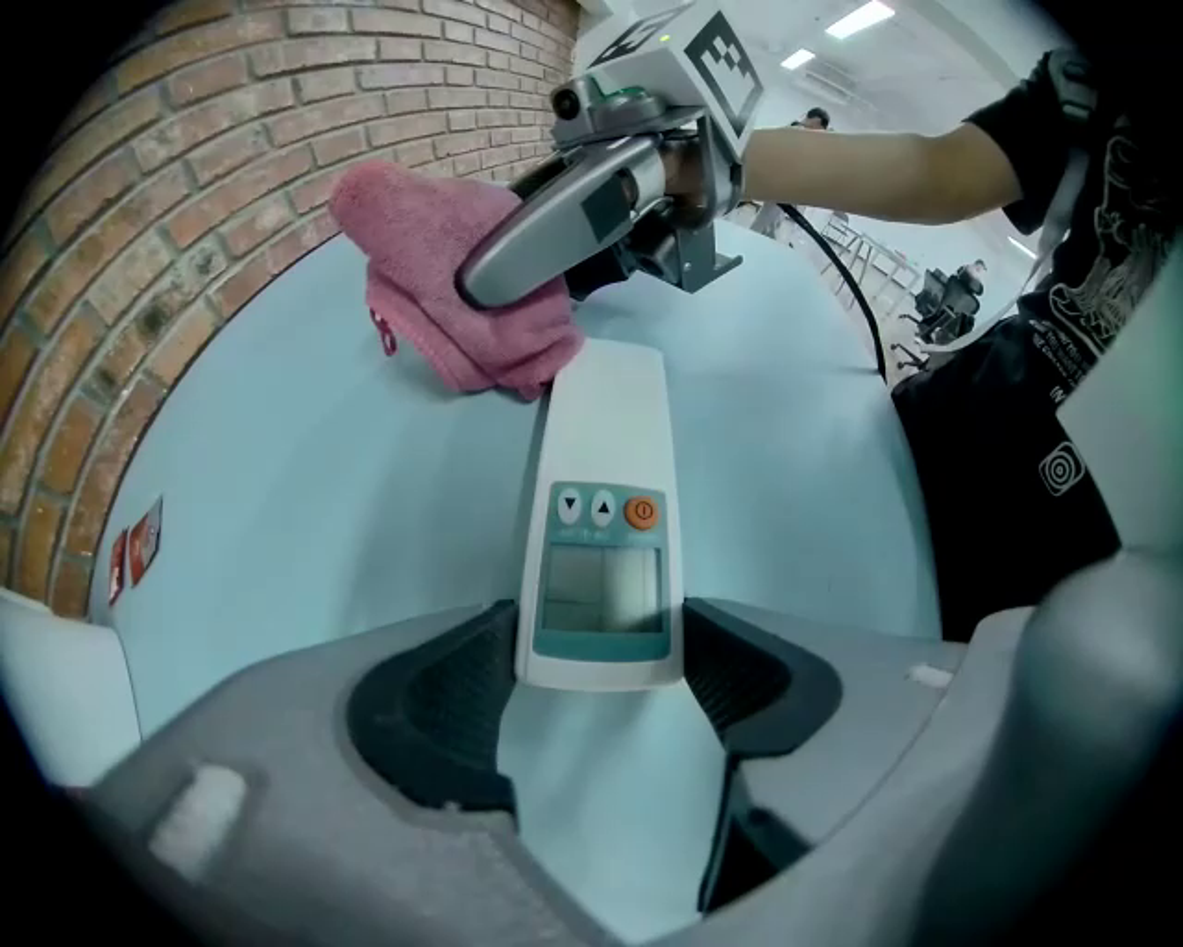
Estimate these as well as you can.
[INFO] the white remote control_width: 0.053 metres
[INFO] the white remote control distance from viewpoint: 0.102 metres
